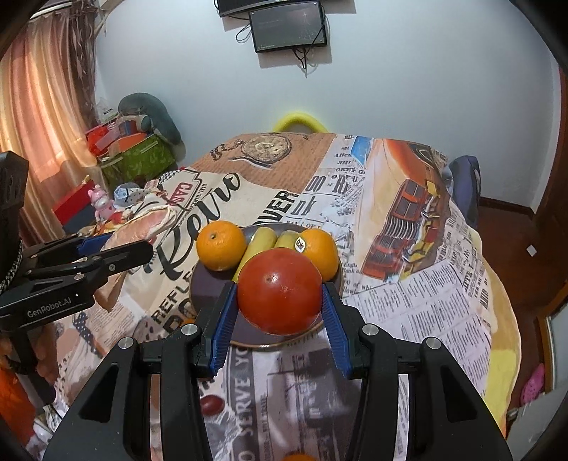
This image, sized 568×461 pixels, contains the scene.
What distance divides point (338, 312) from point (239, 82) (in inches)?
55.63

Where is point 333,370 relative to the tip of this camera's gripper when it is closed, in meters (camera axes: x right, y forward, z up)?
(0.055, 0.058, -0.101)

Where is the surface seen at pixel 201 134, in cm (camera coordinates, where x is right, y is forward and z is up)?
(-54.7, 139.6, 71.8)

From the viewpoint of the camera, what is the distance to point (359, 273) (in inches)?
10.47

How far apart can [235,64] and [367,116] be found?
844 mm

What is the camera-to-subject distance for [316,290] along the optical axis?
0.106 meters

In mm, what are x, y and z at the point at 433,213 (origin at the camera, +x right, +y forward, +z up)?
(286, 329, 39)

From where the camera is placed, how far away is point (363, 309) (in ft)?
0.764

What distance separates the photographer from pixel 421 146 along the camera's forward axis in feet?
1.525

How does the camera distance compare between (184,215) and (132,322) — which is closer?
(132,322)

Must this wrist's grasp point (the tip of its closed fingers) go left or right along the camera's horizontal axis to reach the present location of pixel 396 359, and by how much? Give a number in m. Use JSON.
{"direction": "right", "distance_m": 0.039}

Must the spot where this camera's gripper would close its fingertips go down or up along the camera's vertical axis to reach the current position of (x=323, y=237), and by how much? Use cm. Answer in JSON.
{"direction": "up", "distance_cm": 3.4}

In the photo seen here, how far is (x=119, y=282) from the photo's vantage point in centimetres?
13.4

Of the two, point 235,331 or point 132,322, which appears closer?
point 235,331

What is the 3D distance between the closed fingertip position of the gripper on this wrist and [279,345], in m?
0.117

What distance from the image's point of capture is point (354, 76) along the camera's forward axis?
3.009 feet

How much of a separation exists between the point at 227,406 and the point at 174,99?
5.579 feet

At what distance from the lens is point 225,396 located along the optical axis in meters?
0.171

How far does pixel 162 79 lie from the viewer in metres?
1.121

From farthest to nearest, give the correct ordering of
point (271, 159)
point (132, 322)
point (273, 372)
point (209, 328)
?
point (271, 159) > point (132, 322) > point (273, 372) > point (209, 328)

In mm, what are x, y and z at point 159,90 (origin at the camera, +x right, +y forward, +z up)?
(-871, 1186, 1064)

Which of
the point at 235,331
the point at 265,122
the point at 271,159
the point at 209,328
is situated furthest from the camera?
the point at 265,122

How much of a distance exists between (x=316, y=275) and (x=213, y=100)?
148.0 cm

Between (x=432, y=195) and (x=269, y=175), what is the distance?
35.8 centimetres

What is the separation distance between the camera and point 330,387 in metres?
0.174

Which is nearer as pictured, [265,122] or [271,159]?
[271,159]

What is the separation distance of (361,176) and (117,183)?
1605 mm
